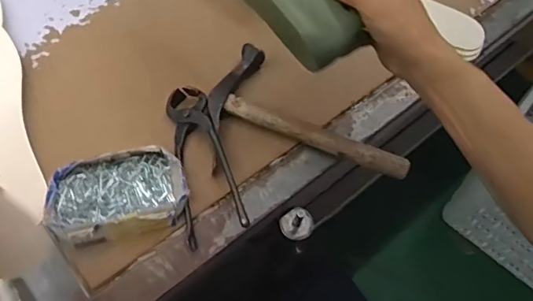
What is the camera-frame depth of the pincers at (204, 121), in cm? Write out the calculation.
Opposite edges: (195, 88), (242, 227)
Actual span across the view ≈ 15.2 cm
Apparent span = √((242 − 195)² + (227 − 88)²) = 147 px
Focal length ≈ 480 px
Distance = focal length × actual span / apparent span = 480 × 15.2 / 147 = 49.6 cm
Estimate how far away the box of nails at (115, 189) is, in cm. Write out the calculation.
Opposite edges: (44, 214), (186, 178)
Actual span across the view ≈ 14.2 cm
Apparent span = √((186 − 44)² + (214 − 178)²) = 146 px
Distance = focal length × actual span / apparent span = 480 × 14.2 / 146 = 46.7 cm
